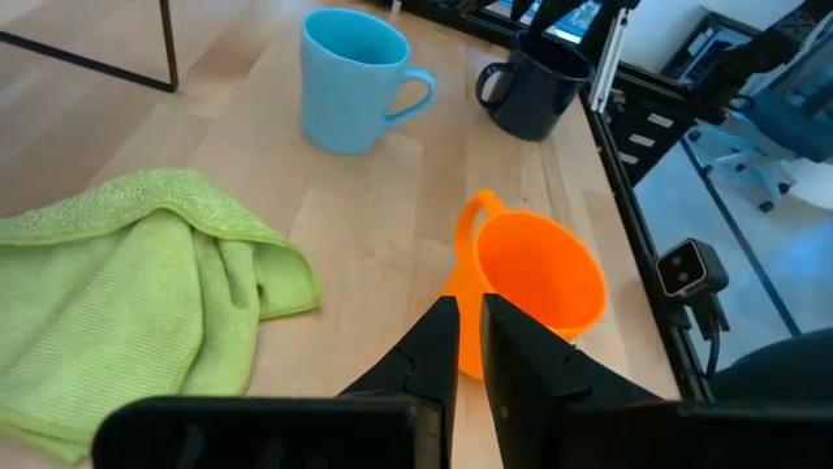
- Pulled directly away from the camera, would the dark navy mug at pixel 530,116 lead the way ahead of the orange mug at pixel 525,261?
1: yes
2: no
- 1: yes
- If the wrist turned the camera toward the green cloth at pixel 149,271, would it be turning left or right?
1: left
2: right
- 1: left
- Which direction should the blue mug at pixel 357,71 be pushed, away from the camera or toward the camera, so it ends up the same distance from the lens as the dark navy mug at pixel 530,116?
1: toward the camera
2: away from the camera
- 2: away from the camera
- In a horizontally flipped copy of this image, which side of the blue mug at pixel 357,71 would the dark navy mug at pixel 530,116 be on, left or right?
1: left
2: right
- 1: left
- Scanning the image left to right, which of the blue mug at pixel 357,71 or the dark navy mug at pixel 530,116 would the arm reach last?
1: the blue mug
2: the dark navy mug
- 2: the dark navy mug
